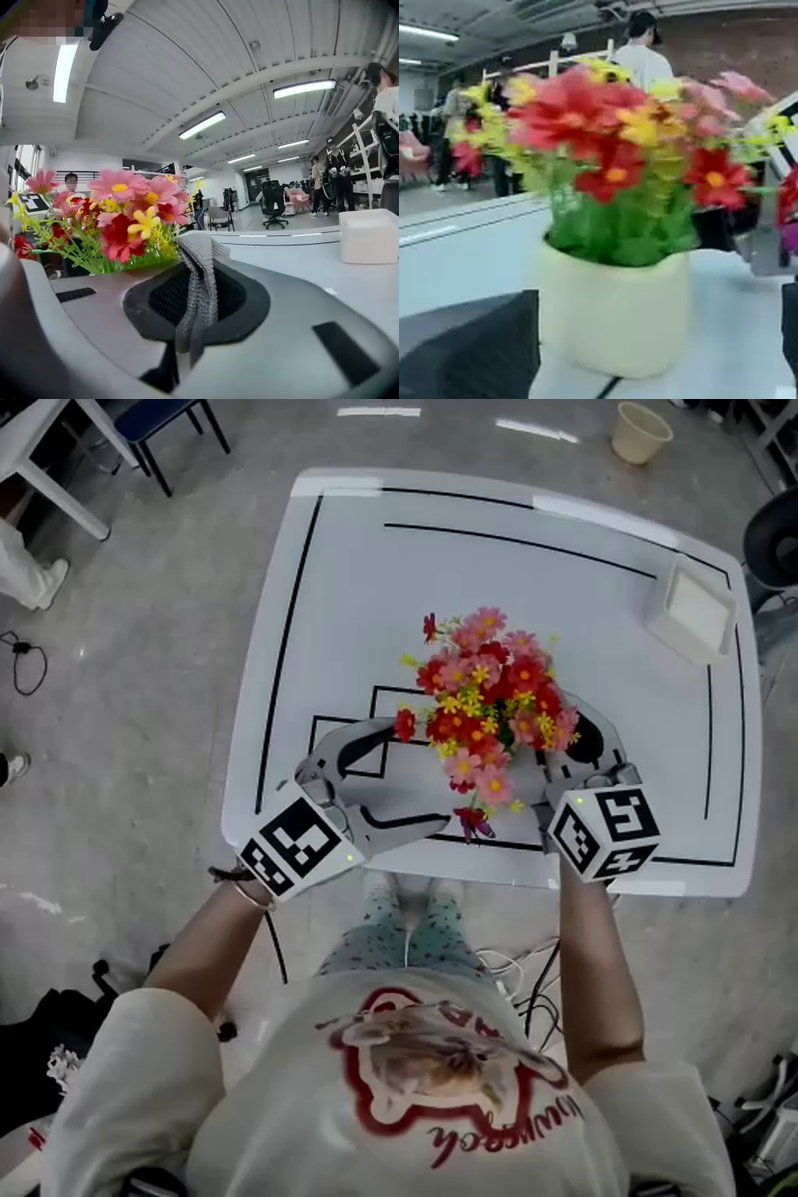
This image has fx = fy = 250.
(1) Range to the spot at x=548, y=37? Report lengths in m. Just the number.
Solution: 4.2
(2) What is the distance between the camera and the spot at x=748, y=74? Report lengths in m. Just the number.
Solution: 2.4
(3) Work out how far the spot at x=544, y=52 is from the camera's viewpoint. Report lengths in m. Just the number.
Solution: 4.3
